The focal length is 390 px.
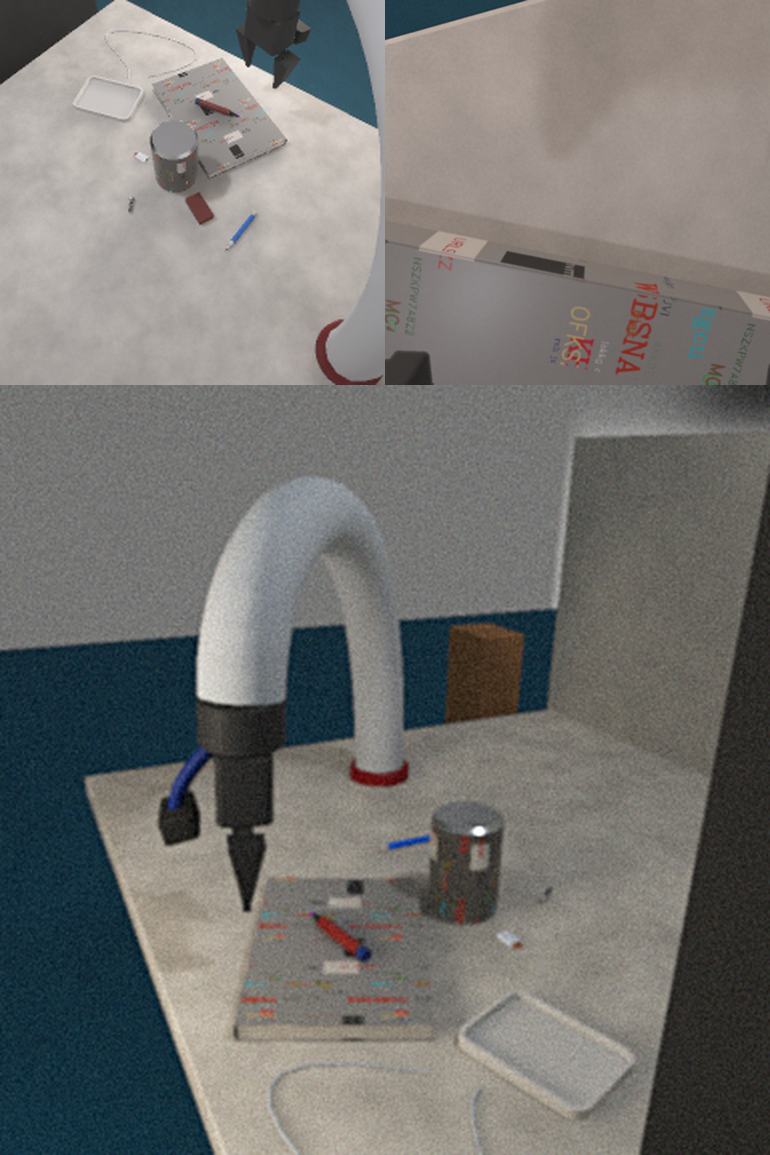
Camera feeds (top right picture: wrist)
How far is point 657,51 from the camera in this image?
12.5 centimetres

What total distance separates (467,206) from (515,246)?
2.2cm

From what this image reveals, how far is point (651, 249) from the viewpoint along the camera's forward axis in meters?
0.14

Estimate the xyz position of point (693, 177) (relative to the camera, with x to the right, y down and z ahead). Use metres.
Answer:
(0.040, -0.005, 0.133)

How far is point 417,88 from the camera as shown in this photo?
0.429 feet

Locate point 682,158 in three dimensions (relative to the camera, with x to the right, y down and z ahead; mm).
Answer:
(36, -12, 132)

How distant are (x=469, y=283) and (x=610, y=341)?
5.0 centimetres

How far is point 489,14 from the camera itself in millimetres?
125

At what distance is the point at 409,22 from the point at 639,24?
73.7cm

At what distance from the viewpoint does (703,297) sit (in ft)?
0.43

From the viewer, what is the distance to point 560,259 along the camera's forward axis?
0.453ft

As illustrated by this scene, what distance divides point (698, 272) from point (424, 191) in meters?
0.10

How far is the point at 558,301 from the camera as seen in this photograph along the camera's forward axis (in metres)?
0.13

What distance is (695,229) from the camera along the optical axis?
137mm

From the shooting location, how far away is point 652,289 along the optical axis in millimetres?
128

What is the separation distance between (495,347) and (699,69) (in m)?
0.12

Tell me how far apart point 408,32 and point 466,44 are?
0.71m

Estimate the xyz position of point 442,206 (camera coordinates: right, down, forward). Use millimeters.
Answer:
(-48, 5, 139)
